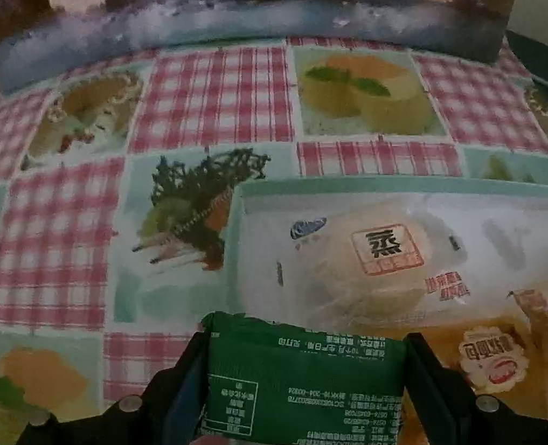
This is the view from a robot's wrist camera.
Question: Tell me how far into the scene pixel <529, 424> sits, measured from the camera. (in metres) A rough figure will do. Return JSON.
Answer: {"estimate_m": 0.05}

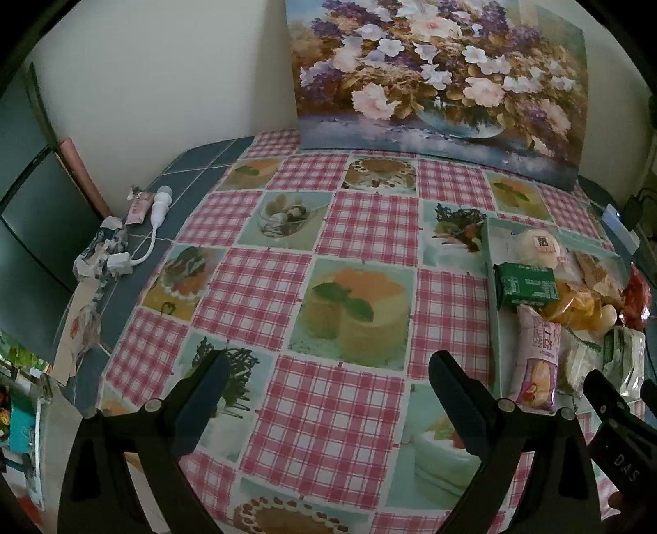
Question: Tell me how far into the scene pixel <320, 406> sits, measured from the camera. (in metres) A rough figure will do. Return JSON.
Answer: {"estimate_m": 0.20}

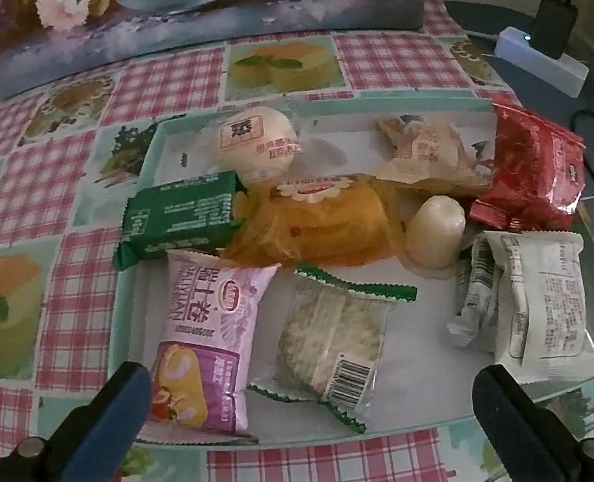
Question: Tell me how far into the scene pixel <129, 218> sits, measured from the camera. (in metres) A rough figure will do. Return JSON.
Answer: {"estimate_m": 0.21}

